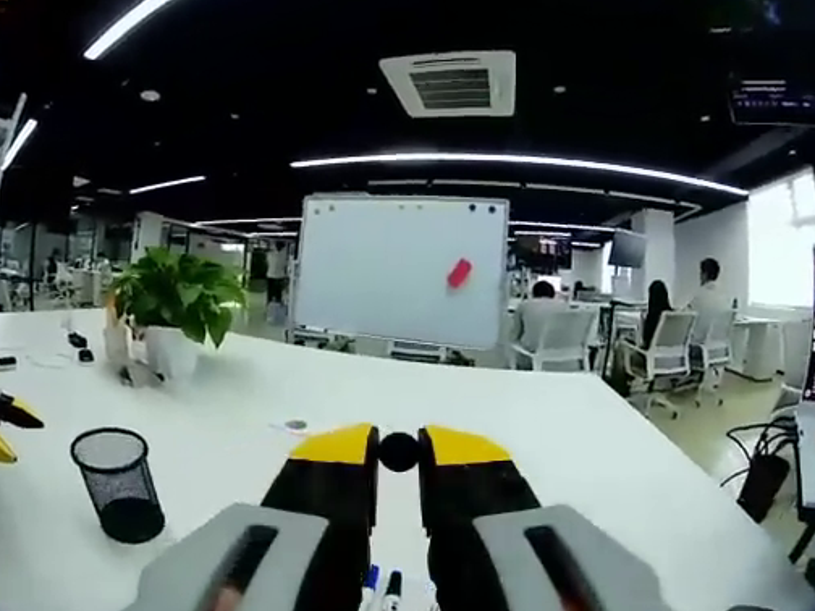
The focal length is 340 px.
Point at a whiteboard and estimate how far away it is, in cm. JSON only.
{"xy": [377, 259], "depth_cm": 148.3}
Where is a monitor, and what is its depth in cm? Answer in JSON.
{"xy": [628, 246], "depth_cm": 318.0}
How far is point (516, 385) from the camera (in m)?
0.867
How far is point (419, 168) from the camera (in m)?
4.690
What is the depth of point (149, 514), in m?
0.214
